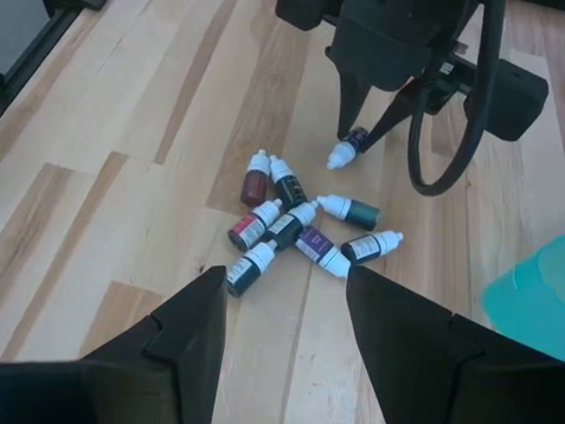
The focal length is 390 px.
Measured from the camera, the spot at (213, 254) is 276 mm away.
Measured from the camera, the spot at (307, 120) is 353 mm away.
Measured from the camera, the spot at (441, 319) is 75 mm away.
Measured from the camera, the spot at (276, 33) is 403 mm away.
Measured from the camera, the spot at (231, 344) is 249 mm away.
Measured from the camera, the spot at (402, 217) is 321 mm away.
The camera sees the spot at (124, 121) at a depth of 316 mm.
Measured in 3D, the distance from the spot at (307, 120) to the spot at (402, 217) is 119 mm.
